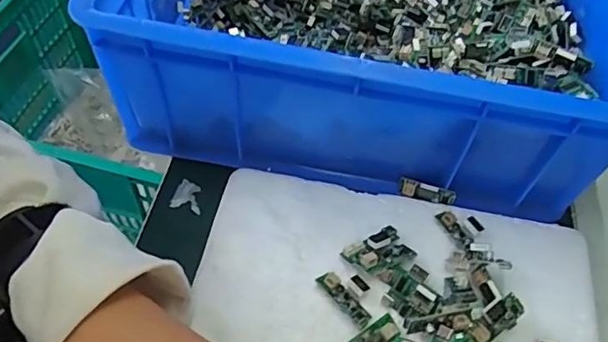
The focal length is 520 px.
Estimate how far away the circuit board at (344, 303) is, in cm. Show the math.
Endpoints: (323, 273), (367, 324)
True size ≈ 4.0 cm
Apparent size = √((367 − 323)² + (324 − 273)²) = 67 px
Distance = focal length × true size / apparent size = 520 × 4.0 / 67 = 31.0 cm
